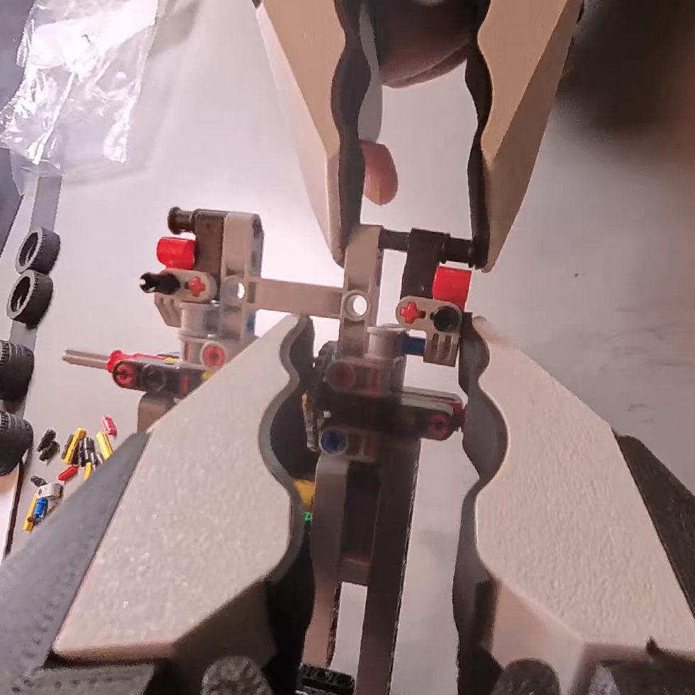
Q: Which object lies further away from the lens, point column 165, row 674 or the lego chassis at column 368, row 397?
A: The lego chassis at column 368, row 397
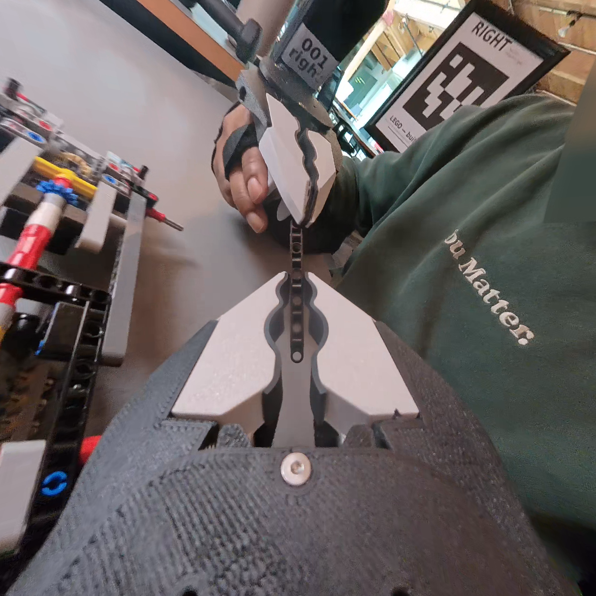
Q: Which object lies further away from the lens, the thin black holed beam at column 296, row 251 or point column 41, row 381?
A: The thin black holed beam at column 296, row 251
